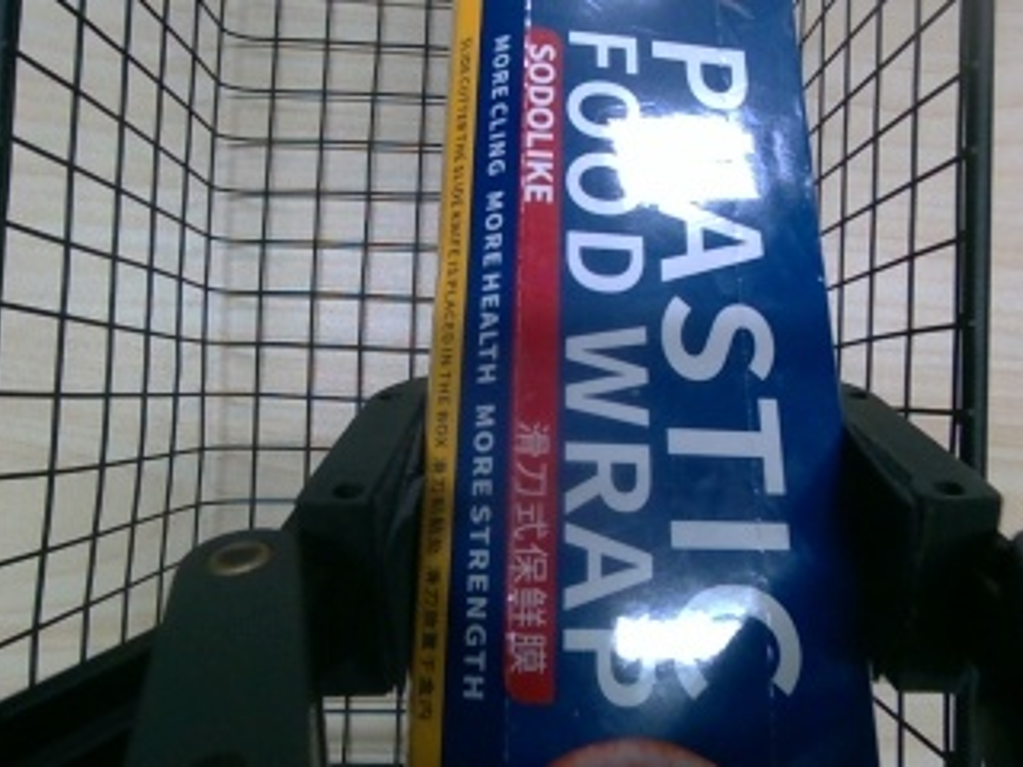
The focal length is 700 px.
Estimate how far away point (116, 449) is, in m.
0.172
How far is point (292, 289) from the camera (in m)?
0.176
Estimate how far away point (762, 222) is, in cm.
8.8
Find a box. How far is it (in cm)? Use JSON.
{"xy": [637, 637], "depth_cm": 7.2}
